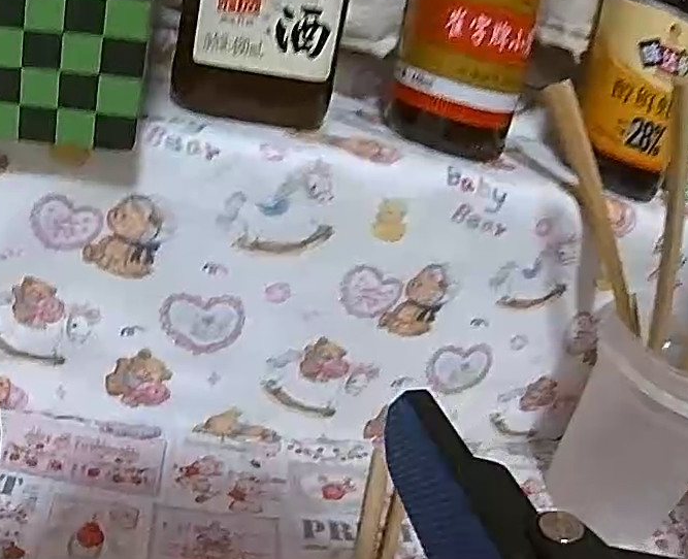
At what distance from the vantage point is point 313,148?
246 mm

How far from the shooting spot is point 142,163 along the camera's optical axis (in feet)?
0.738

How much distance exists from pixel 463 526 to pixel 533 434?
11.49 inches

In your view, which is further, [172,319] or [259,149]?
[172,319]

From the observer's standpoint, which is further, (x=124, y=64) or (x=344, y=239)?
(x=344, y=239)

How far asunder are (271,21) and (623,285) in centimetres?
19.8

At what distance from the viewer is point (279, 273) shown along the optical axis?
26.4cm

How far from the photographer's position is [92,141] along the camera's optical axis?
0.195 m

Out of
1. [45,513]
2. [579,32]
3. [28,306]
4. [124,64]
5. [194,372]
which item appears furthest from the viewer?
[579,32]

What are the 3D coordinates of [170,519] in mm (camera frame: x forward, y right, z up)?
(243, -67, -101)

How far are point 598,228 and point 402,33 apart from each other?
0.130 metres

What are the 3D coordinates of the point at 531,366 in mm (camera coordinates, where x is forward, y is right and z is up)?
(328, 102, -47)

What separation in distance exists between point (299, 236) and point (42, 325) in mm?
116

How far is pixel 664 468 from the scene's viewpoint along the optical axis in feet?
0.873

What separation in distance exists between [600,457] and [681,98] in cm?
17.2

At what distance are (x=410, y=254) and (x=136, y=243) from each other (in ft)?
0.377

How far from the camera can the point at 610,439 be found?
11.11 inches

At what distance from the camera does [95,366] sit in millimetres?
266

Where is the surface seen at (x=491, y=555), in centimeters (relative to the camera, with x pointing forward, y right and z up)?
(7.8, 2.1, -3.6)

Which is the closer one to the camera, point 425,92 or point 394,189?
point 394,189

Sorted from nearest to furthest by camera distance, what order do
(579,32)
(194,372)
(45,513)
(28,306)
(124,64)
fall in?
(124,64) → (45,513) → (28,306) → (194,372) → (579,32)

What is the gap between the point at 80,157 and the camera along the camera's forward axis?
0.216 meters

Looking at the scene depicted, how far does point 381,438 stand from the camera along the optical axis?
32.6 centimetres
